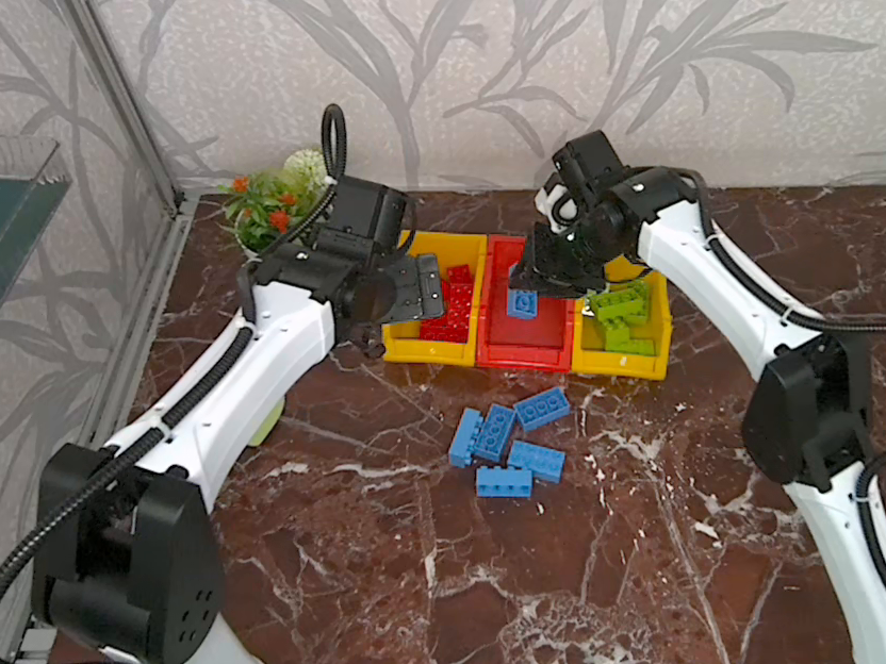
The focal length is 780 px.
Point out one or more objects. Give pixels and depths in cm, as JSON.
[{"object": "blue lego brick", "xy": [504, 481], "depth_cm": 90.6}, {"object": "blue lego brick", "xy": [546, 463], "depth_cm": 93.2}, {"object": "blue lego brick tilted", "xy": [489, 440], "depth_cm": 94.4}, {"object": "blue lego brick", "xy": [470, 418], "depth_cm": 95.2}, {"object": "blue lego brick", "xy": [539, 411], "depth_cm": 96.6}, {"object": "green lego brick", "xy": [622, 339], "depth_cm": 102.8}]
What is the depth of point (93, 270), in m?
1.076
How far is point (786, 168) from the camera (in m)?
1.255
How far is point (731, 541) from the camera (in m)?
0.886
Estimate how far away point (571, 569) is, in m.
0.865
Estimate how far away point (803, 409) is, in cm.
61.1
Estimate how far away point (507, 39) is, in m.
1.071
